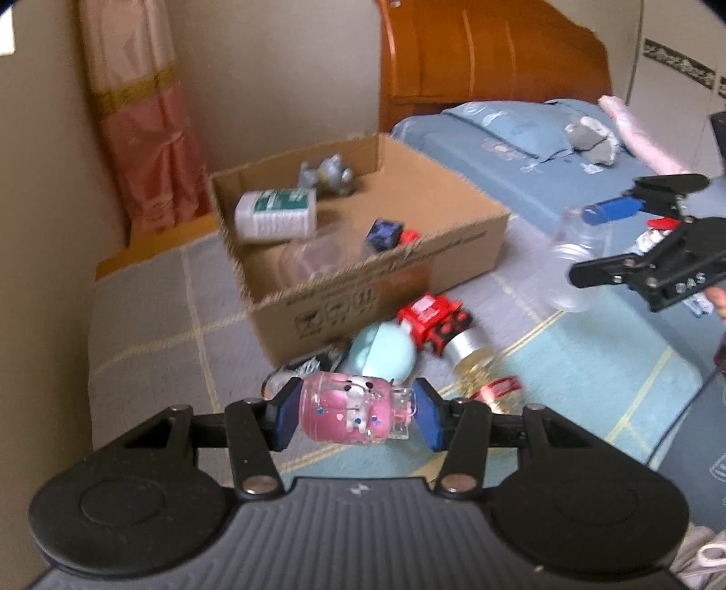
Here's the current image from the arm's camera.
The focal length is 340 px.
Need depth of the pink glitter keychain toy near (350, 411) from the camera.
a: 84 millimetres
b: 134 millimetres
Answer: b: 134 millimetres
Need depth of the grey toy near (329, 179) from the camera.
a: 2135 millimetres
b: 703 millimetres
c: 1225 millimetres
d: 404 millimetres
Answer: d: 404 millimetres
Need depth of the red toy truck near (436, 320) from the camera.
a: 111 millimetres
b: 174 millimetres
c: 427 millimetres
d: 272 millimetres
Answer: d: 272 millimetres
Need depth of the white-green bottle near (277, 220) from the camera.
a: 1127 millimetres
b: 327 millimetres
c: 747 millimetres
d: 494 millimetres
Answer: b: 327 millimetres
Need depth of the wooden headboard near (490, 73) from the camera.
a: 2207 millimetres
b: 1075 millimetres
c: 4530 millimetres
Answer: b: 1075 millimetres
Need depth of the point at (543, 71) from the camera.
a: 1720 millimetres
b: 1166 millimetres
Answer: b: 1166 millimetres
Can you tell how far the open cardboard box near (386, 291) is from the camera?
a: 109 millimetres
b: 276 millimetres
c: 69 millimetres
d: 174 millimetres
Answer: b: 276 millimetres
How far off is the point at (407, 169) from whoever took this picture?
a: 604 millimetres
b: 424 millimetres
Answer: b: 424 millimetres
